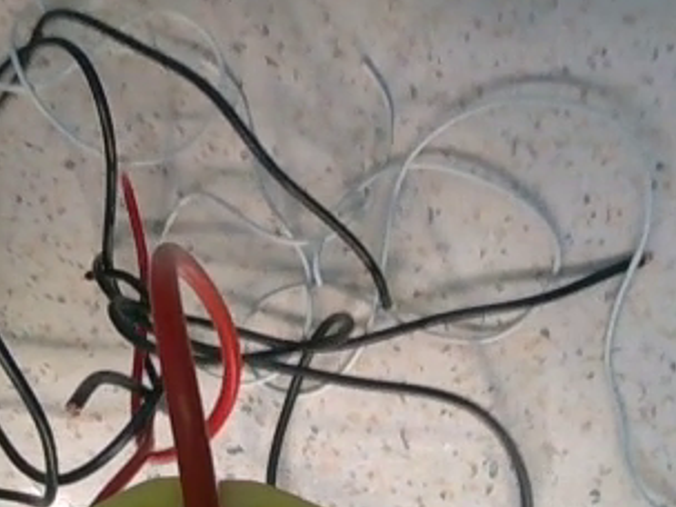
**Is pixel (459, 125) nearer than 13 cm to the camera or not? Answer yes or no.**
No

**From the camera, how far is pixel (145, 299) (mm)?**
Maybe 284 mm.

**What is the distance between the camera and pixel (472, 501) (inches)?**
I'd say 10.8 in.

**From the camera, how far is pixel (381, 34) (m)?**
It's 0.268 m away.

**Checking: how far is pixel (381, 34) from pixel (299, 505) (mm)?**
It comes to 206 mm.

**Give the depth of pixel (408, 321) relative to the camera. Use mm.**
Around 273 mm.

